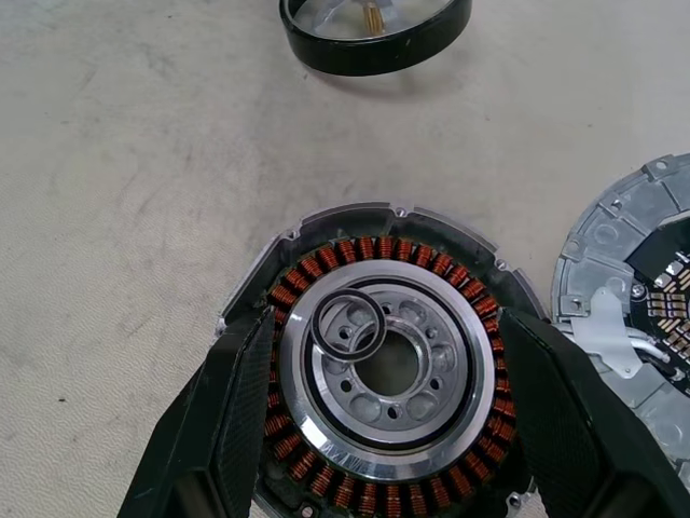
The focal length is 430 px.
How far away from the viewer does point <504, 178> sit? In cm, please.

18 cm

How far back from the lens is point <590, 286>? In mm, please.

117 mm

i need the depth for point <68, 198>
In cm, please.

15 cm

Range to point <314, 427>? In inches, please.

4 in

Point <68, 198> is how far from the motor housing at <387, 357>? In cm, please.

13 cm

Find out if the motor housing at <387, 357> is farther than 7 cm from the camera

yep

